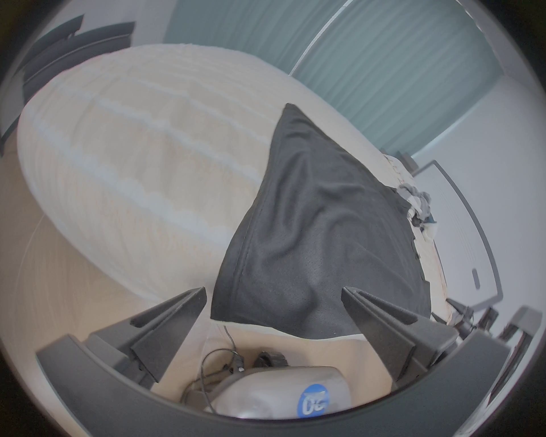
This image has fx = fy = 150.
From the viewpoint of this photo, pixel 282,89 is 43 centimetres away.
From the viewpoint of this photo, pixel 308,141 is 25 centimetres away.
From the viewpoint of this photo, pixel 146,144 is 10 centimetres away.
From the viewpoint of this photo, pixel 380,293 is 18 centimetres away.
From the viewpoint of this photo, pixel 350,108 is 122 centimetres away.
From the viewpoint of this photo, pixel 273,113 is 26 centimetres away.
